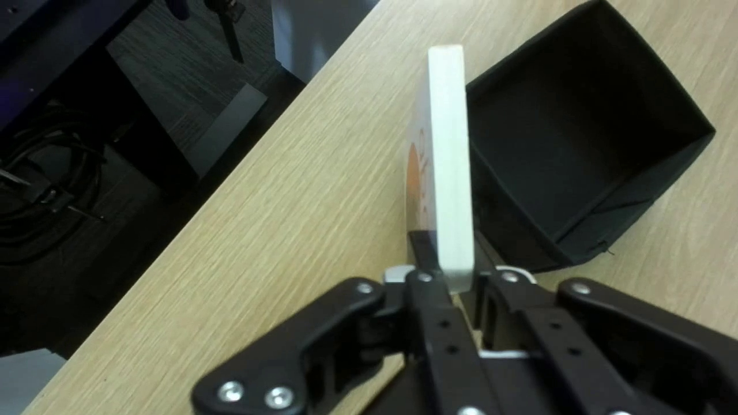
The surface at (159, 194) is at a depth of 40.7 inches.
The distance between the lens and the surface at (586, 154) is 13.9 inches.
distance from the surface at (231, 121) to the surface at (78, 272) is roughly 19.8 inches
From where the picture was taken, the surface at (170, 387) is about 10.5 inches away.
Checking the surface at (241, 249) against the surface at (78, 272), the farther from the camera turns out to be the surface at (78, 272).
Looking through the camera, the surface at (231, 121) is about 41.9 inches away.
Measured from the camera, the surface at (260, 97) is 43.0 inches away.
